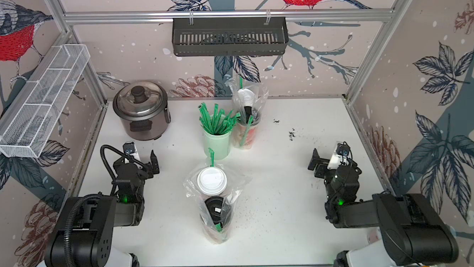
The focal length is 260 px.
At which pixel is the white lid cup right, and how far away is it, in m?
(247, 95), 0.996 m
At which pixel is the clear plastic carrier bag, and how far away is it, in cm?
(249, 96), 99.2 cm
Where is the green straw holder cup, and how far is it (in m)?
(220, 144), 0.964 m
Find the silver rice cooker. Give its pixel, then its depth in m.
(143, 111), 0.938 m
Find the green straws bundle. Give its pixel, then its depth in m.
(218, 122), 0.980 m
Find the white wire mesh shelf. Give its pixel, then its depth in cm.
(65, 61), 93.1 cm
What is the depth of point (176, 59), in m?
1.130
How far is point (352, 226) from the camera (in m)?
0.653
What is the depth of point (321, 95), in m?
1.275
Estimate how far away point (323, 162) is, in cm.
83.3
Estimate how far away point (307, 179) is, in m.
0.962
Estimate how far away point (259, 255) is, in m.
0.827
